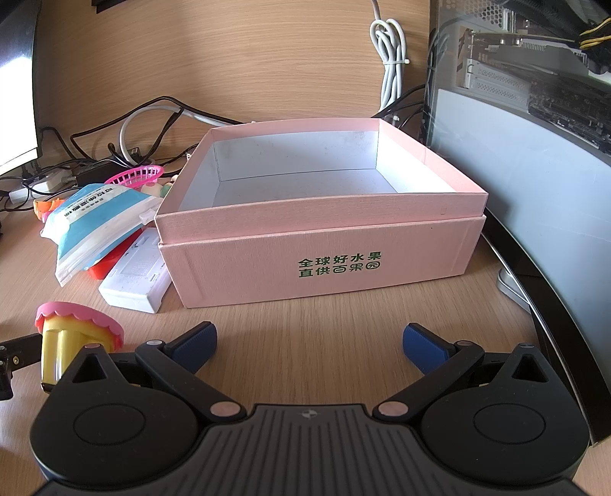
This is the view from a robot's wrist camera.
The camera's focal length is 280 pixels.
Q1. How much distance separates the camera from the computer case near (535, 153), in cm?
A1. 13.9 centimetres

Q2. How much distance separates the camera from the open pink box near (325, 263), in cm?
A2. 15.7 centimetres

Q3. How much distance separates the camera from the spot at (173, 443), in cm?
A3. 4.3 centimetres

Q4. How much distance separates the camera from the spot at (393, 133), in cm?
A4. 27.3 centimetres

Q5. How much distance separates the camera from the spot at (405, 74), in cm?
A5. 31.7 centimetres

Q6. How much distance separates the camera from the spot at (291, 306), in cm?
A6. 17.5 centimetres

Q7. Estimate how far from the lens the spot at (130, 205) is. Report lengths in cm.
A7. 16.8 centimetres

